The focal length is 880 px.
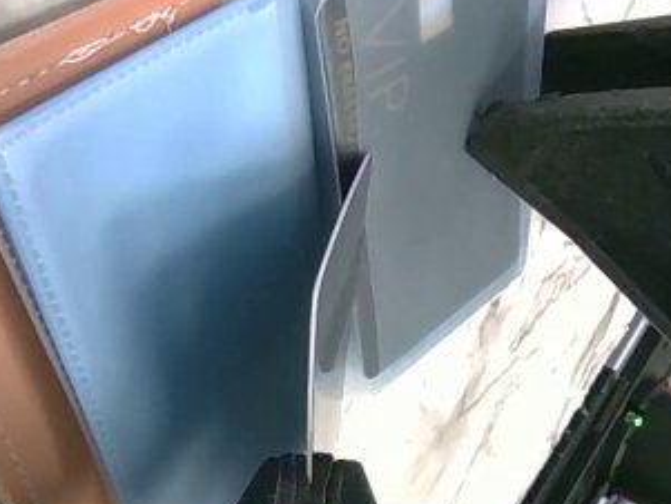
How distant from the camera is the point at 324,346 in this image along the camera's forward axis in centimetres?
14.3

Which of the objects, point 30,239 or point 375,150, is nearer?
point 30,239

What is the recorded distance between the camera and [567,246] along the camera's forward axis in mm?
311

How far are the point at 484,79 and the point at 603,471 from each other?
1.051 ft

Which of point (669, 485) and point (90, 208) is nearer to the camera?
point (90, 208)

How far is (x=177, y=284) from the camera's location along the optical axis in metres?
0.134

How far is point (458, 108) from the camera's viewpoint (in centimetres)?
17.5

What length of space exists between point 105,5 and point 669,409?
15.64 inches

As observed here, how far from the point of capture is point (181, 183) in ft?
0.424

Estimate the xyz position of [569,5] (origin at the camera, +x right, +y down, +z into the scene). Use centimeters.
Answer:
(6.3, -6.6, 24.3)

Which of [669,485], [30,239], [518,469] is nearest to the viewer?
[30,239]

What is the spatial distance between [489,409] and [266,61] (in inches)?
7.85

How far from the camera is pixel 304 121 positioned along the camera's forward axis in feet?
0.489

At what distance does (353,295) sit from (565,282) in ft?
0.596

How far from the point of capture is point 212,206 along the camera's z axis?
0.447ft

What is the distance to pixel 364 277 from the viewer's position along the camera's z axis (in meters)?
0.173

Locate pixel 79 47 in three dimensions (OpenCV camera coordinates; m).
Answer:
(-0.032, -0.025, 0.113)

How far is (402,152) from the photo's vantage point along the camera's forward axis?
6.59 inches

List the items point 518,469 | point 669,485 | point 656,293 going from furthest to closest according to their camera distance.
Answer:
point 669,485 > point 518,469 > point 656,293

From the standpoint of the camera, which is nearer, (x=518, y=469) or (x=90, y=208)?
(x=90, y=208)

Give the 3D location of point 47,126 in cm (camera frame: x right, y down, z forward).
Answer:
(-3.4, -1.5, 10.7)

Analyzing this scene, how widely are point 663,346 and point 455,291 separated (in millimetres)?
310

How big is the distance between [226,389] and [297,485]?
1.31 inches
